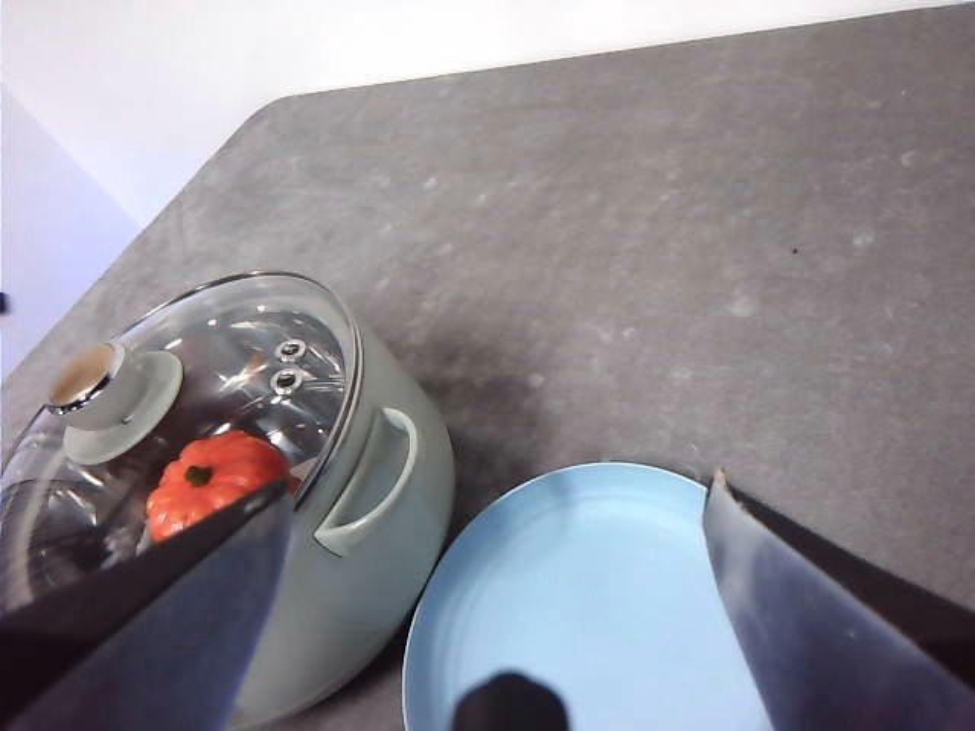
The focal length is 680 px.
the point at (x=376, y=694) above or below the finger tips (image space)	below
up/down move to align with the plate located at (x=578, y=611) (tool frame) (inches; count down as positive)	7
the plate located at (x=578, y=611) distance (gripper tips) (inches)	10
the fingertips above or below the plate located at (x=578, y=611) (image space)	above
